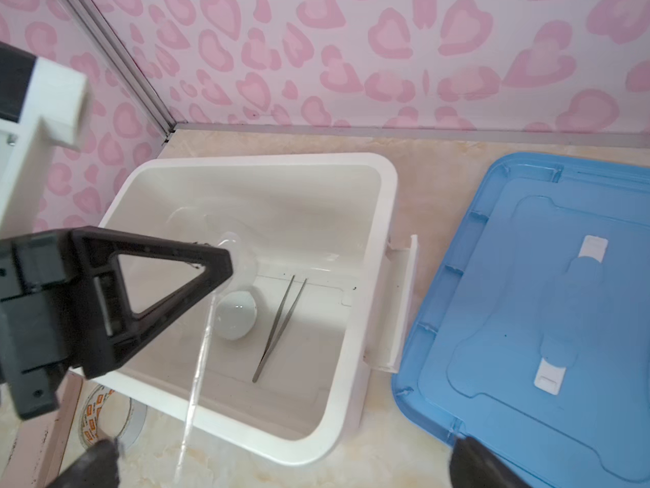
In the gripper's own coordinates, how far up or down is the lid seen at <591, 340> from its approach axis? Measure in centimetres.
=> The up/down offset of the lid seen at <591, 340> from the tool axis, in gripper coordinates, is 11.6 cm down.
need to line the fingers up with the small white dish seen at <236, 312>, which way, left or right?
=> I'm going with left.
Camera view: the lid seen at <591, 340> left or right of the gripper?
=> I'm going with right.
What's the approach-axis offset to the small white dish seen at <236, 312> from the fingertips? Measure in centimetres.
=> Looks like 32.7 cm.
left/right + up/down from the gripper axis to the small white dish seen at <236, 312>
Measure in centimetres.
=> It's 5.9 cm to the left and 18.1 cm down.
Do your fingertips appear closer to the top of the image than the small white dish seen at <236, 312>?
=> No.
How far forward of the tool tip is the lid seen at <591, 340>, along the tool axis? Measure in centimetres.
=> It's 18.8 cm.
